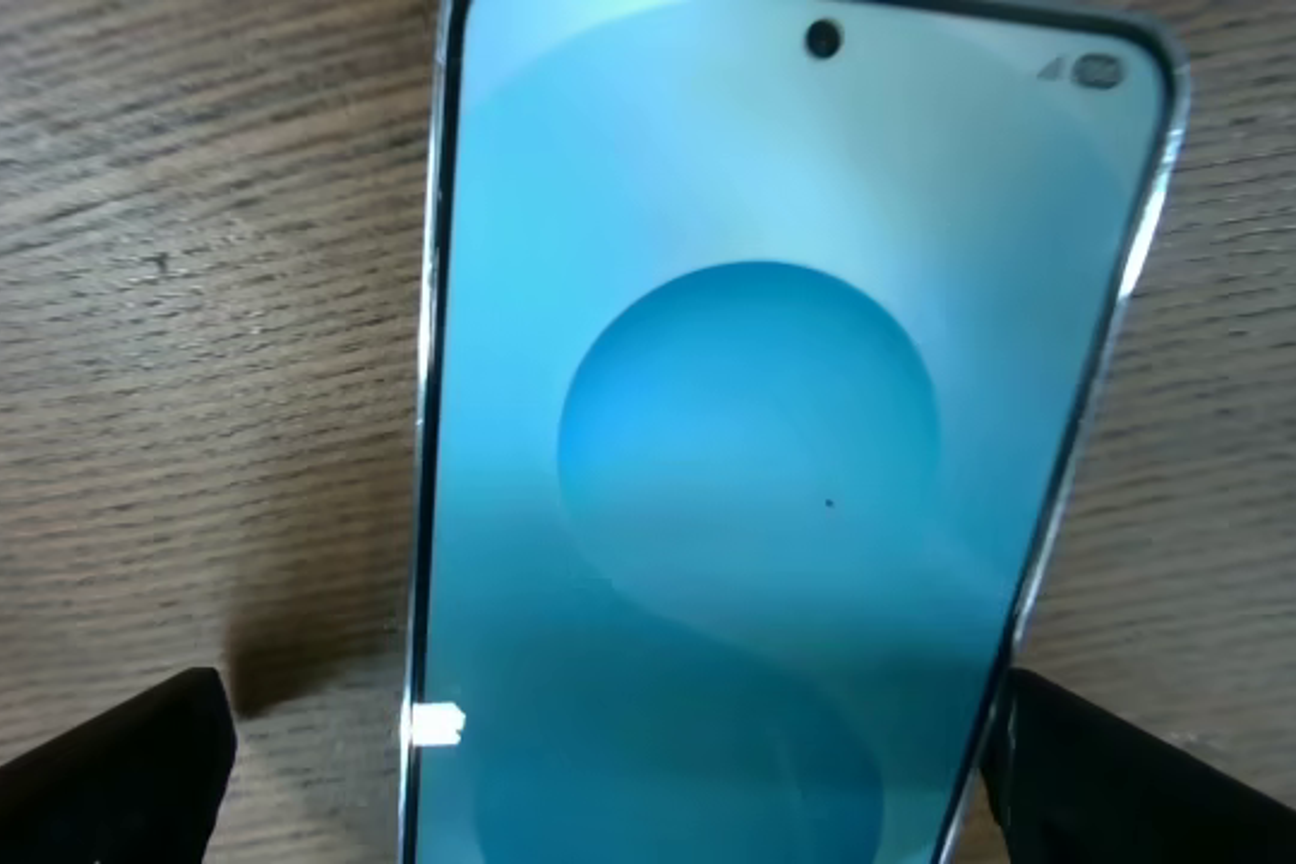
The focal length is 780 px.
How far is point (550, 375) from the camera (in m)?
0.082
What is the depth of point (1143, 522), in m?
0.097
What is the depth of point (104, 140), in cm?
8.2
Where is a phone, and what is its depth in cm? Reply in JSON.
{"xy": [793, 205], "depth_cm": 7.7}
